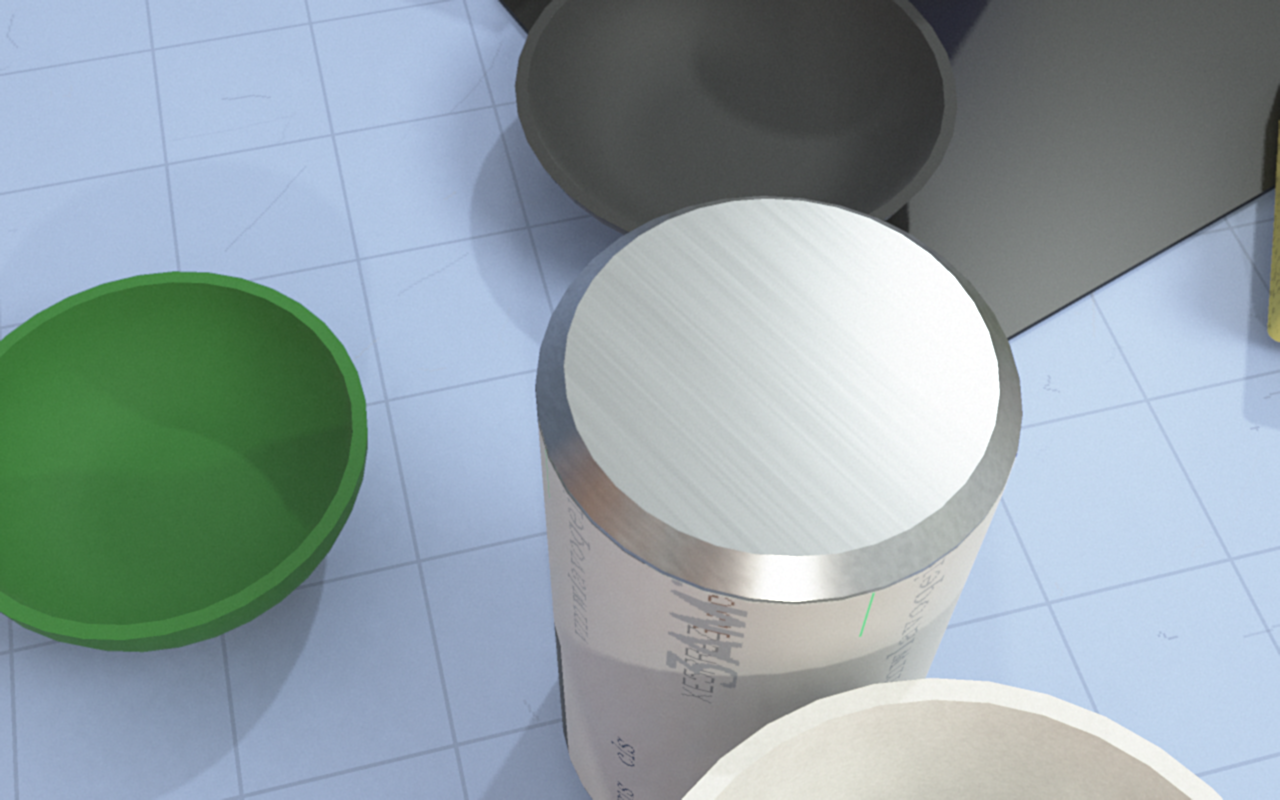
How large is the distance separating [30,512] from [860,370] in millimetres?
196

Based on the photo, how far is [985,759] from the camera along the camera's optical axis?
213 millimetres

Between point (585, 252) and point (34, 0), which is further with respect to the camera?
point (34, 0)

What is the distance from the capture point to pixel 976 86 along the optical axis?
40.0 centimetres

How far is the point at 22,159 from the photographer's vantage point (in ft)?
1.265

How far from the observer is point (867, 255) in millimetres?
215

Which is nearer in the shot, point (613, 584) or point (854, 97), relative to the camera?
point (613, 584)

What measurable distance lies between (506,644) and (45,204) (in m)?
0.167

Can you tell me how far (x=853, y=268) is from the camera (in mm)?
214

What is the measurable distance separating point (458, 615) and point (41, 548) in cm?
8.7

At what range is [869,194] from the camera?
36.7 cm

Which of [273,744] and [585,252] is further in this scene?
[585,252]

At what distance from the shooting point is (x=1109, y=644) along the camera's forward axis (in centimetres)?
31.6

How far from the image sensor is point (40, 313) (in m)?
0.321

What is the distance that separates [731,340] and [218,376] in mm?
168

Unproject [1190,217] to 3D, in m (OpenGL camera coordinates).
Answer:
(0.135, 0.045, -0.377)

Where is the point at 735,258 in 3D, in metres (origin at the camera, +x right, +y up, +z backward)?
(0.013, 0.020, -0.215)
